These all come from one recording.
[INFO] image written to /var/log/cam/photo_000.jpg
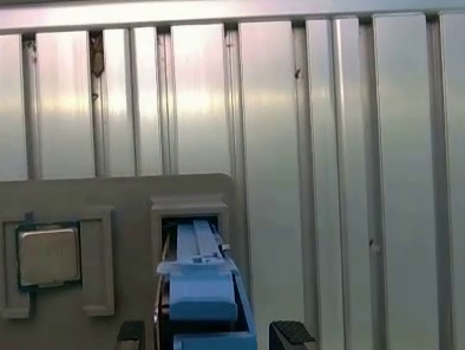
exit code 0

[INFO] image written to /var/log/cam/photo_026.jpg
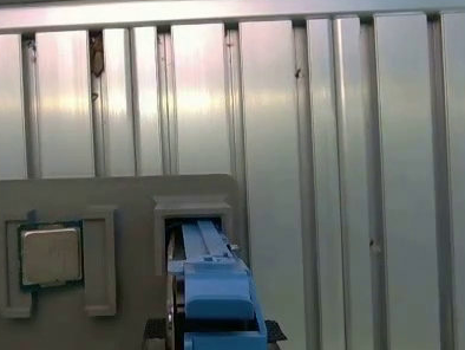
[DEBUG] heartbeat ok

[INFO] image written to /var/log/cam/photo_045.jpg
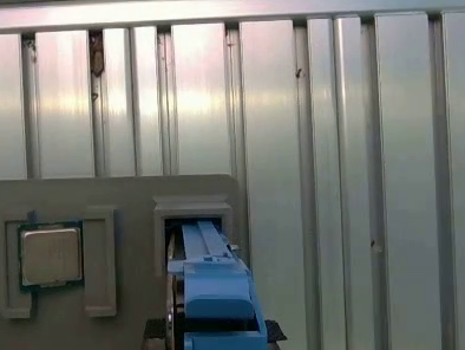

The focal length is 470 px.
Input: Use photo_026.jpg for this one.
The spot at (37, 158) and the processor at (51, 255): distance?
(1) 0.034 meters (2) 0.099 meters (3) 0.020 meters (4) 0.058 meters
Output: (4)
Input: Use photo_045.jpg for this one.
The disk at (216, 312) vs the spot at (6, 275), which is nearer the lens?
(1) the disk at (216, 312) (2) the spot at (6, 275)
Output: (1)
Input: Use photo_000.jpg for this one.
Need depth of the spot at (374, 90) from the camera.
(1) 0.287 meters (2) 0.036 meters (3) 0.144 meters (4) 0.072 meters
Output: (1)
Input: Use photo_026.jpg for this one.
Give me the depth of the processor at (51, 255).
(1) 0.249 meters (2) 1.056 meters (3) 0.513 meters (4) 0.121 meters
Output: (1)
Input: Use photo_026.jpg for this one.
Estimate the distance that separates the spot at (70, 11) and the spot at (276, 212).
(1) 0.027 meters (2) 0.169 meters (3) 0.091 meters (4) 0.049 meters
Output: (2)
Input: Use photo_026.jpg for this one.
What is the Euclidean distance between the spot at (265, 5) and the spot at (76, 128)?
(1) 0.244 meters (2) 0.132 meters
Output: (2)
